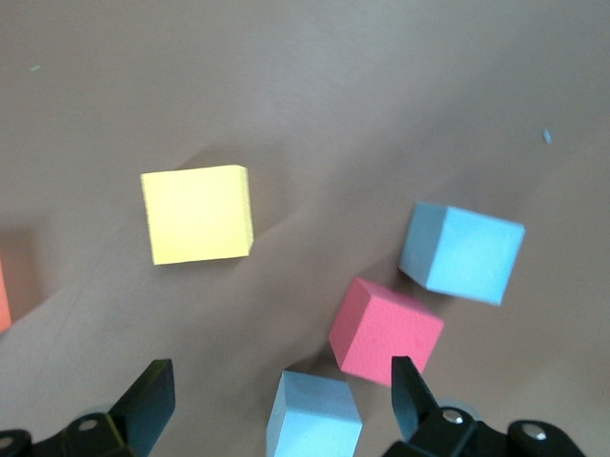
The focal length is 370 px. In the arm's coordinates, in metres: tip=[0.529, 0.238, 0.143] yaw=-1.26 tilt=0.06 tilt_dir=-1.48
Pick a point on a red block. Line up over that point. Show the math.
Red block: at (382, 324)
Going straight down, the gripper lands at: (281, 278)
Gap right in the picture ≈ 0.072 m
Gap up in the picture ≈ -0.022 m
Picture right, in the arm's axes = (cos(yaw), sin(yaw)) = (cos(-1.26), sin(-1.26)) = (0.306, -0.952)
Picture up, in the arm's axes = (-sin(yaw), cos(yaw)) = (0.952, 0.306)
Move = gap right × picture right + gap up × picture up = 0.072 × (0.306, -0.952) + (-0.022) × (0.952, 0.306) = (0.001, -0.075) m
New position = tip + move = (0.529, 0.238) + (0.001, -0.075) = (0.530, 0.163) m
Distance to move = √(0.001² + (-0.075)²) = 0.075 m
Lined up before the move (within 0.02 m)? 0.075 ≥ 0.02, so no
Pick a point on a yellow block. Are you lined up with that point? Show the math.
Yellow block: at (197, 208)
Going straight down, the gripper lands at: (281, 278)
Gap right in the picture ≈ -0.053 m
Gap up in the picture ≈ 0.063 m
Picture right, in the arm's axes = (cos(yaw), sin(yaw)) = (cos(-1.26), sin(-1.26)) = (0.306, -0.952)
Picture up, in the arm's axes = (-sin(yaw), cos(yaw)) = (0.952, 0.306)
Move = gap right × picture right + gap up × picture up = -0.053 × (0.306, -0.952) + 0.063 × (0.952, 0.306) = (0.044, 0.070) m
New position = tip + move = (0.529, 0.238) + (0.044, 0.070) = (0.573, 0.308) m
Distance to move = √(0.044² + 0.070²) = 0.083 m
Lined up (within 0.02 m)? 0.083 ≥ 0.02, so no
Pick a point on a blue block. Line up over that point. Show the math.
Blue block: at (315, 421)
Going straight down, the gripper lands at: (281, 278)
Gap right in the picture ≈ 0.022 m
Gap up in the picture ≈ -0.094 m
Picture right, in the arm's axes = (cos(yaw), sin(yaw)) = (cos(-1.26), sin(-1.26)) = (0.306, -0.952)
Picture up, in the arm's axes = (-sin(yaw), cos(yaw)) = (0.952, 0.306)
Move = gap right × picture right + gap up × picture up = 0.022 × (0.306, -0.952) + (-0.094) × (0.952, 0.306) = (-0.083, -0.050) m
New position = tip + move = (0.529, 0.238) + (-0.083, -0.050) = (0.446, 0.188) m
Distance to move = √((-0.083)² + (-0.050)²) = 0.097 m
Lined up before the move (within 0.02 m)? 0.097 ≥ 0.02, so no
